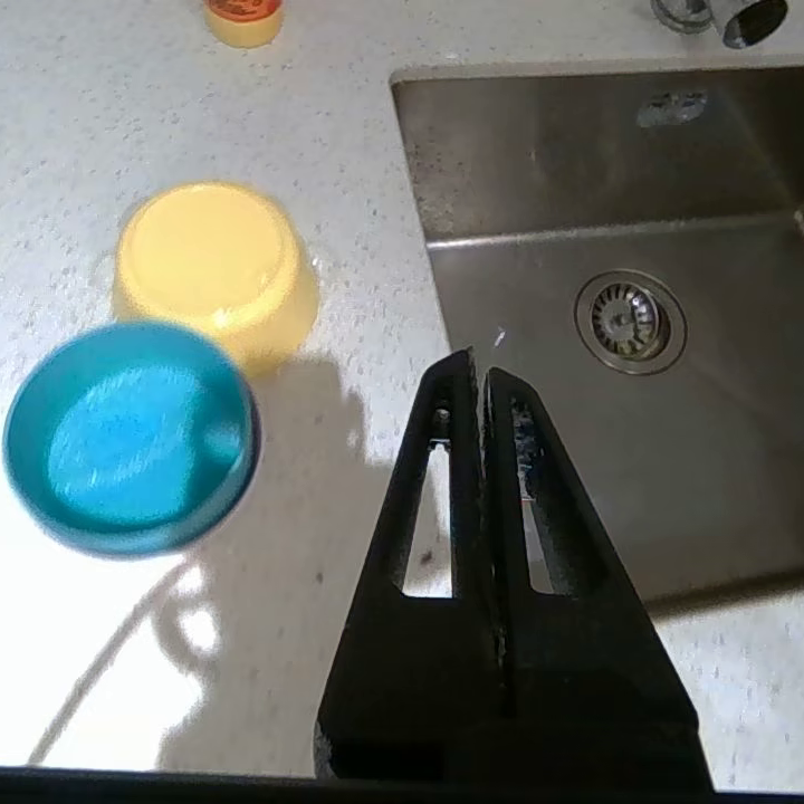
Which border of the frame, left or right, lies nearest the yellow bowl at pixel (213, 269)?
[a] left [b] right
[a] left
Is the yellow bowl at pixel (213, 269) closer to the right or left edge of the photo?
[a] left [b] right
[a] left
